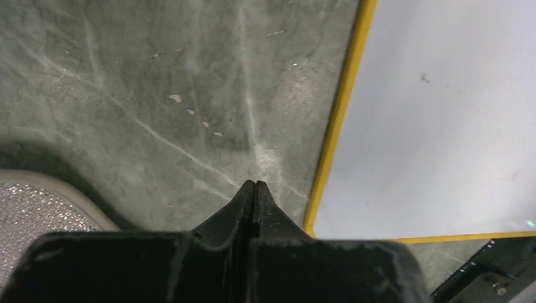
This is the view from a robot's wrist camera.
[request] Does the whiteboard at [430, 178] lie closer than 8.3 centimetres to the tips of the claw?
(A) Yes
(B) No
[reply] (B)
